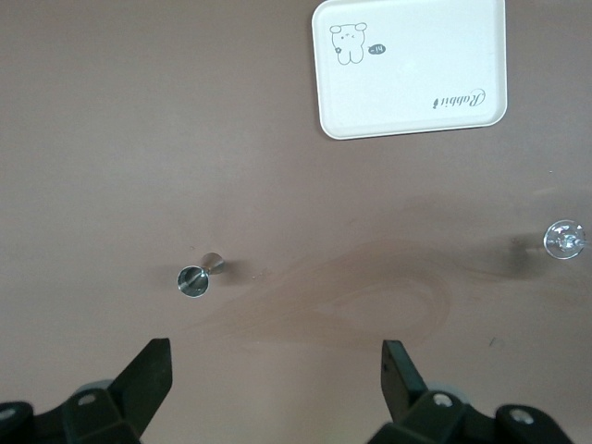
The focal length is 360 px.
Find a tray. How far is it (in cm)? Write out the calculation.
Position in the image: (403, 67)
Edges: (315, 70), (505, 65)
Apparent size = sqrt((505 - 315)^2 + (70 - 65)^2) = 190 px
Actual size: about 31.0 cm
Distance from the camera = focal length * actual size / apparent size = 360 * 31.0 / 190 = 58.7 cm
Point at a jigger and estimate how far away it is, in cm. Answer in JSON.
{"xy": [191, 279], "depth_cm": 53.1}
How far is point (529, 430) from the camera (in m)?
0.090
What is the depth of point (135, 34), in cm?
58.9
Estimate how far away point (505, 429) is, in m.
0.092
